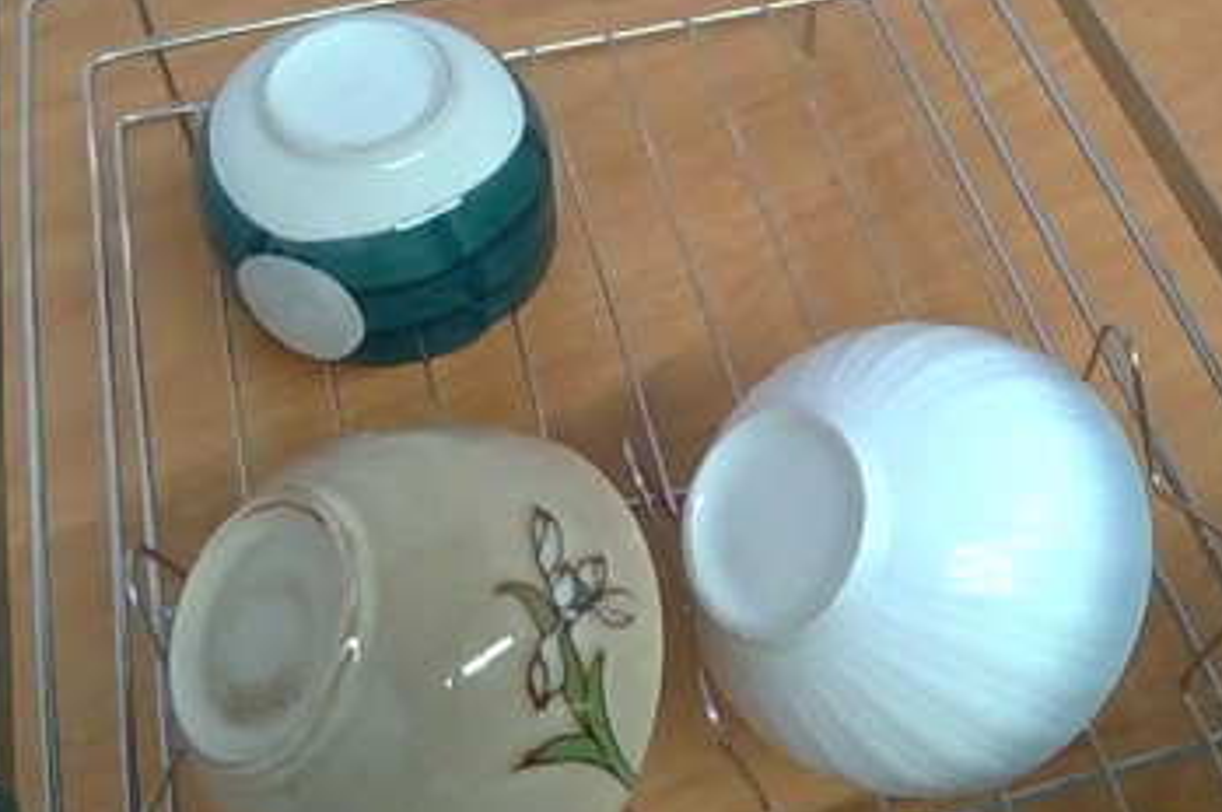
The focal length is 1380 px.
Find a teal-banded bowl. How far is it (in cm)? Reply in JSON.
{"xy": [376, 183], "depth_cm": 38.7}
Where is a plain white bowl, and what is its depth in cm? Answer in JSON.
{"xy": [922, 505], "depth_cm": 29.4}
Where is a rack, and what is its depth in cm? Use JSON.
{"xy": [821, 61], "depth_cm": 53.1}
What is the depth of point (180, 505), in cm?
42.4
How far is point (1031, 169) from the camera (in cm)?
50.4
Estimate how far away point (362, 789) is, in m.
0.27
